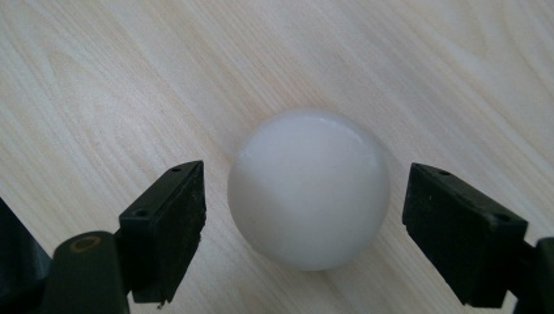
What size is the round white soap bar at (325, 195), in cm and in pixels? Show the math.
Real size ≈ 6.3 cm
Endpoints: (235, 159), (383, 218)
Apparent size = √((383 - 235)² + (218 - 159)²) = 159 px
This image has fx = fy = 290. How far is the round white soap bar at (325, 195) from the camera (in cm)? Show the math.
Depth = focal length × real size / apparent size = 290 × 6.3 / 159 = 11.5 cm
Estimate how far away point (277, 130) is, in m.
0.109
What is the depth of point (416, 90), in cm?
14.1
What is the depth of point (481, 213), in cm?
6.5
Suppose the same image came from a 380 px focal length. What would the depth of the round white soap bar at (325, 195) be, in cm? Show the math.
Depth = focal length × real size / apparent size = 380 × 6.3 / 159 = 15.1 cm
